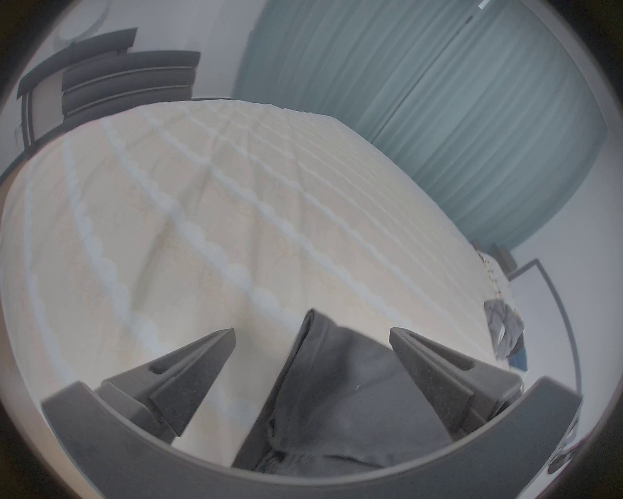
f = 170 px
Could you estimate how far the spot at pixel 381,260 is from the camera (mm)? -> approximately 243 millimetres
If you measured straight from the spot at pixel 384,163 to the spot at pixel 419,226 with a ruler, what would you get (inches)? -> approximately 18.7 inches
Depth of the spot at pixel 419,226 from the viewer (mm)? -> approximately 433 millimetres
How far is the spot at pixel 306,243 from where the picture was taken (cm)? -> approximately 19.0 centimetres
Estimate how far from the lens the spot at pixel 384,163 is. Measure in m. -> approximately 0.737 metres
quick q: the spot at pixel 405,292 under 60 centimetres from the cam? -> yes
